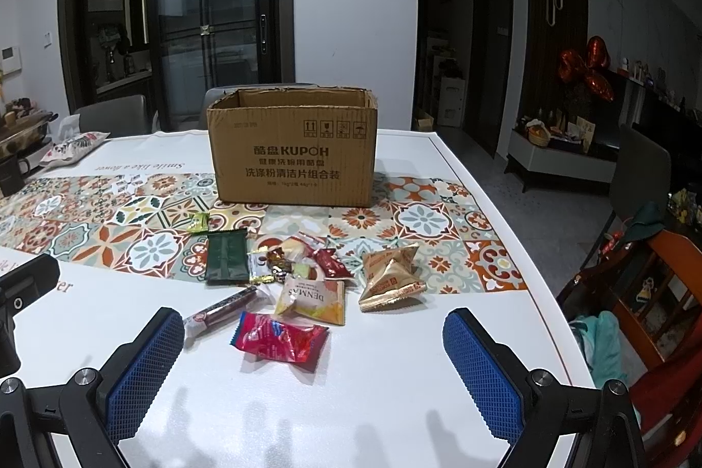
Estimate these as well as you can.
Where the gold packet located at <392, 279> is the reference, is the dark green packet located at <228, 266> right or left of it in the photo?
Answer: Left.
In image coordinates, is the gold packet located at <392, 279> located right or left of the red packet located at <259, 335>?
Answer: Right.
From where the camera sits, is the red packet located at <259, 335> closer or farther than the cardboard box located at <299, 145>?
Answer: Closer.
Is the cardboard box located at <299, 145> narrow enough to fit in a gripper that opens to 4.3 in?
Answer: No.
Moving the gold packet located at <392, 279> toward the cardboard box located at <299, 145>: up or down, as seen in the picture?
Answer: Up.
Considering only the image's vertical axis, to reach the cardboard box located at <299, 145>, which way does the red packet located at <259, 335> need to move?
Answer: Up.
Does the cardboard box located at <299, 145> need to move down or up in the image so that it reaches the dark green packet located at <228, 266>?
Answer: Down.
